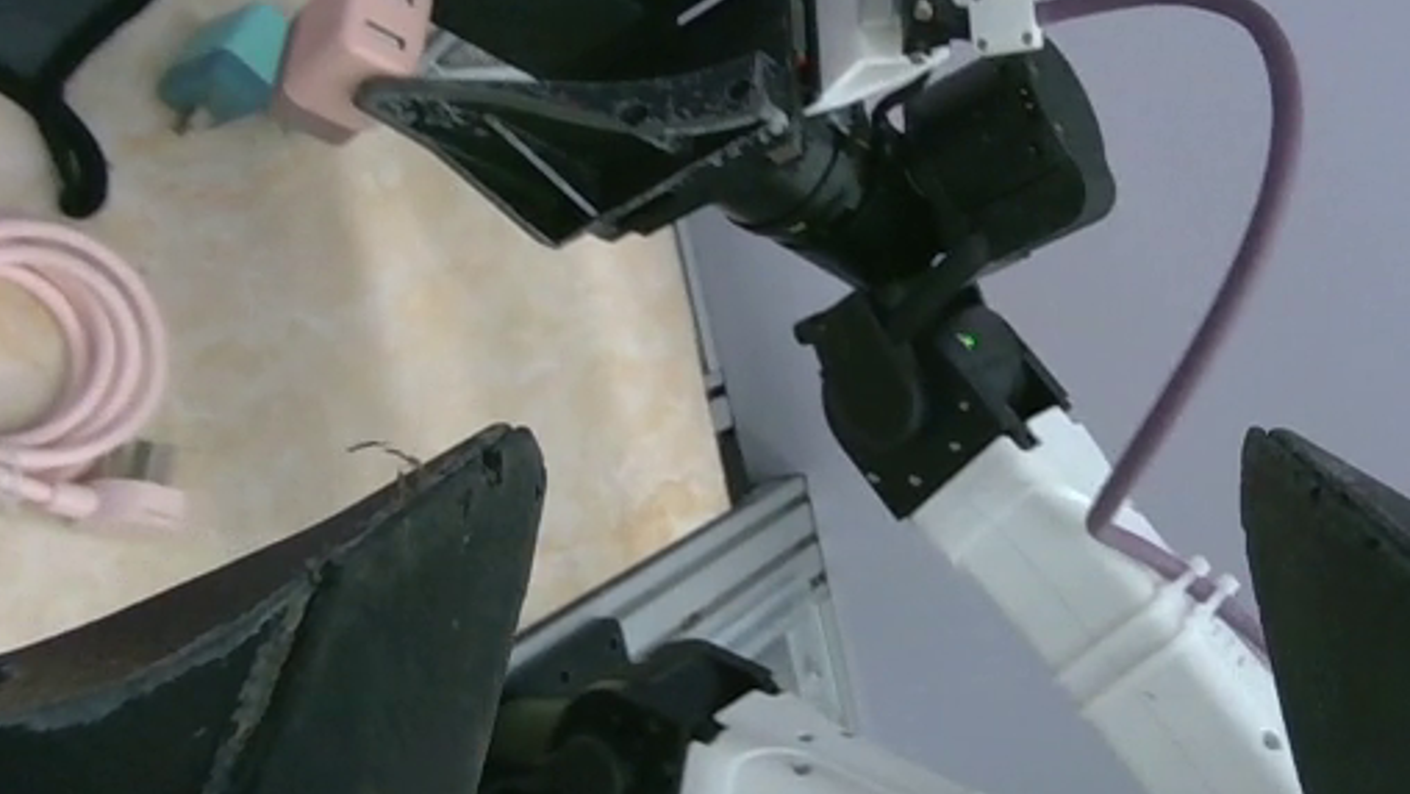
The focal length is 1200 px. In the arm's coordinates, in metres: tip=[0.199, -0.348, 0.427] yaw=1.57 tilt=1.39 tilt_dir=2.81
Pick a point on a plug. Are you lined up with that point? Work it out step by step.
Plug: at (356, 37)
Going straight down, the gripper lands: left of the picture
Gap right in the picture ≈ 0.058 m
Gap up in the picture ≈ 0.143 m
Picture right, in the arm's axes = (cos(yaw), sin(yaw)) = (cos(1.57), sin(1.57)) = (0.001, 1.000)
Picture up, in the arm's axes = (-sin(yaw), cos(yaw)) = (-1.000, 0.001)
Move = gap right × picture right + gap up × picture up = 0.058 × (0.001, 1.000) + 0.143 × (-1.000, 0.001) = (-0.143, 0.058) m
New position = tip + move = (0.199, -0.348) + (-0.143, 0.058) = (0.056, -0.290) m
Distance to move = √((-0.143)² + 0.058²) = 0.154 m
Lined up (within 0.02 m)? 0.154 ≥ 0.02, so no
